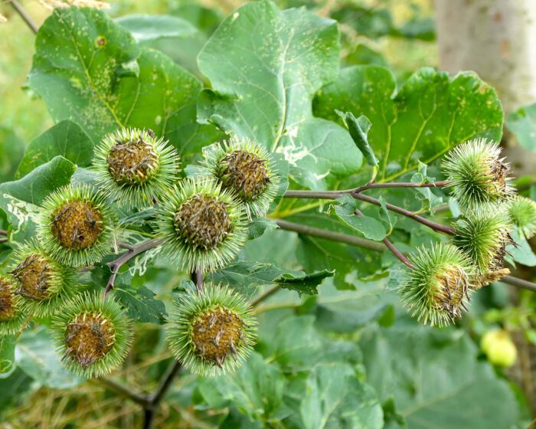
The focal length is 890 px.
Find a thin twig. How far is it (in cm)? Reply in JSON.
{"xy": [367, 200], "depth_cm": 39.1}
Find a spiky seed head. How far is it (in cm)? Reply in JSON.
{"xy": [201, 224], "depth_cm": 34.6}
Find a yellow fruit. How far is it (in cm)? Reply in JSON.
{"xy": [499, 348], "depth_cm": 71.5}
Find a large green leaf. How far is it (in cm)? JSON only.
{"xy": [112, 80], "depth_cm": 45.3}
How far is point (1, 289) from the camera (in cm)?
36.1
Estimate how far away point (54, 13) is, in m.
0.438
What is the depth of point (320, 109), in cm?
47.8
